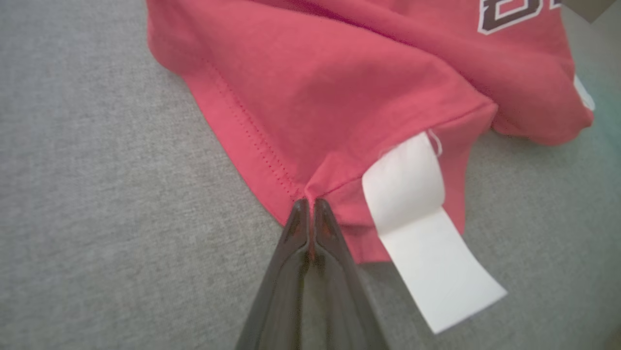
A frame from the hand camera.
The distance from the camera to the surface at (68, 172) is 3.4 inches.
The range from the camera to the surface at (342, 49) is 3.4 inches.
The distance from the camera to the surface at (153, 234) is 3.4 inches.
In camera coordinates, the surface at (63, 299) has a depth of 2.8 inches.
